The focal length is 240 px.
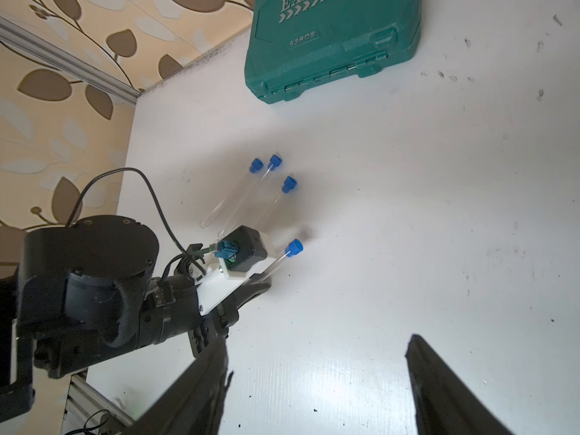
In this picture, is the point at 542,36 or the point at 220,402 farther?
the point at 542,36

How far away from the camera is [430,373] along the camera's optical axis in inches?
2.92

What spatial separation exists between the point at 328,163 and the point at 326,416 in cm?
28.3

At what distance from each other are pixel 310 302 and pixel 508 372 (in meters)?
0.20

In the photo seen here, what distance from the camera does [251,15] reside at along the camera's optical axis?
46.8 cm

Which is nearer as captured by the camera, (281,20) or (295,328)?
(295,328)

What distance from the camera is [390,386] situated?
0.24m

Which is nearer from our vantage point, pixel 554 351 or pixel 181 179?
pixel 554 351

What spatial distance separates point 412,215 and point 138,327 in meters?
0.29

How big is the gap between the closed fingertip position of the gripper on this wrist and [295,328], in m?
0.24

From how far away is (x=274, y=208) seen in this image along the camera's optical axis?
1.210 ft

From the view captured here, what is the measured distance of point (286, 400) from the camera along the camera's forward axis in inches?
12.13

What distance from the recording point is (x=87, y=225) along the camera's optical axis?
0.21m

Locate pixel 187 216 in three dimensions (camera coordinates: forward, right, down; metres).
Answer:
(0.492, -0.196, -0.003)

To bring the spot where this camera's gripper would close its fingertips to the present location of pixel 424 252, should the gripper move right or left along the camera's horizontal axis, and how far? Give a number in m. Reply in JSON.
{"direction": "right", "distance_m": 0.131}

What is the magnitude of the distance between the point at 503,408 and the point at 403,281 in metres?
0.12

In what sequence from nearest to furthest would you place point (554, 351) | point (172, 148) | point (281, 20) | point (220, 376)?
point (220, 376) < point (554, 351) < point (281, 20) < point (172, 148)

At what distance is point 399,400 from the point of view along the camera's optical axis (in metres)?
0.24

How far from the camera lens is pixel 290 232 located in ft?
1.13

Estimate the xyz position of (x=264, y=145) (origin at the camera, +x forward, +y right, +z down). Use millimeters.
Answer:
(403, -41, -110)

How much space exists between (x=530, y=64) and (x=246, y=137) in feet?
1.23

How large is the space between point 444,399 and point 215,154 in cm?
47.5

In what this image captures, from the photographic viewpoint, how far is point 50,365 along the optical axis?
21.0cm

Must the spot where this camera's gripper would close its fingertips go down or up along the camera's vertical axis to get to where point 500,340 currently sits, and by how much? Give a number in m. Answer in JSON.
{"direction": "down", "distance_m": 0.051}

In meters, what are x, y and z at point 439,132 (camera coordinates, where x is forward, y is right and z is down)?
(0.251, 0.164, -0.086)

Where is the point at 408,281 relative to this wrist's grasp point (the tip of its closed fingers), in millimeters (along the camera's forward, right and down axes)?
(152, 116, 13)

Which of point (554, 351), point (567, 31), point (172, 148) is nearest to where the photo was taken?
point (554, 351)
